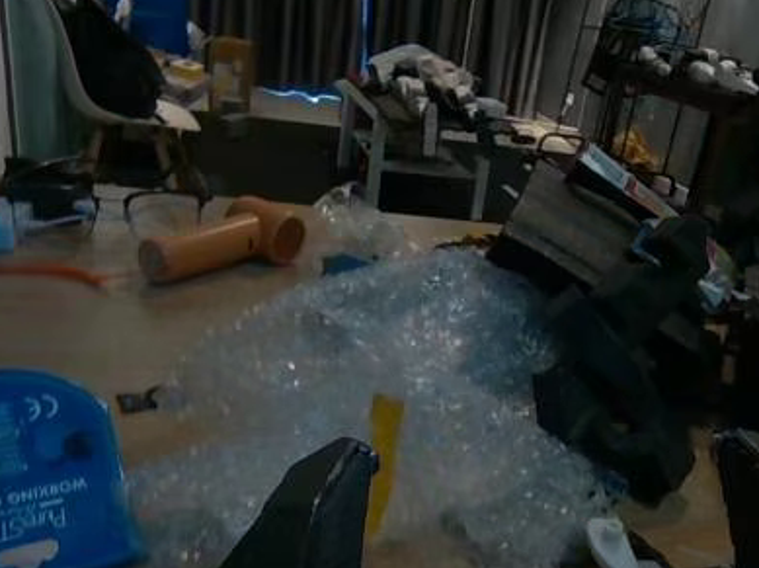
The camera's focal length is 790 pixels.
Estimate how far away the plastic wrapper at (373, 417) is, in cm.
32.5
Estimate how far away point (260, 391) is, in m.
0.297
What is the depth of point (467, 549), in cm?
30.0
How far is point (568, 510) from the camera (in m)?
0.322
